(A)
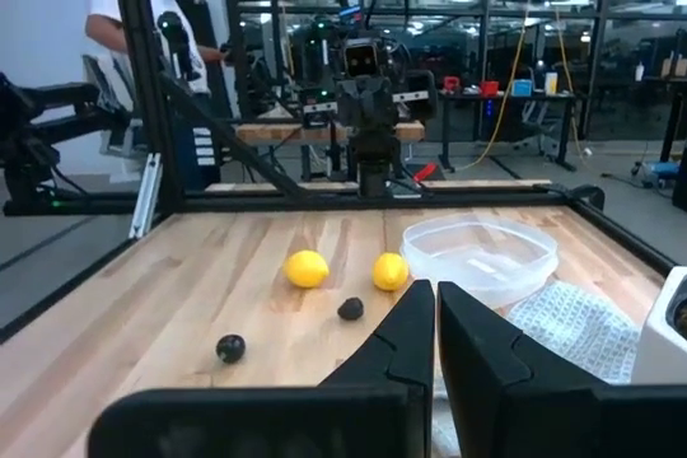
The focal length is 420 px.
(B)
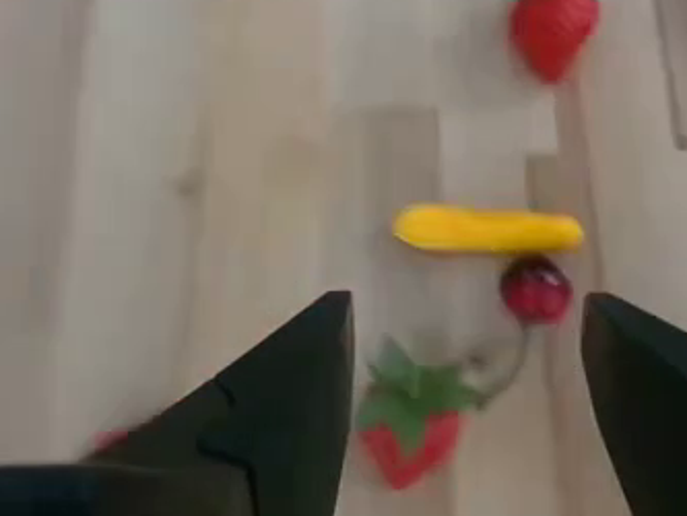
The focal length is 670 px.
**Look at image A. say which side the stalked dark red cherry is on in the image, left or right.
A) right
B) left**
B

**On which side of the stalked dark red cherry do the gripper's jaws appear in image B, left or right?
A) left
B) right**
A

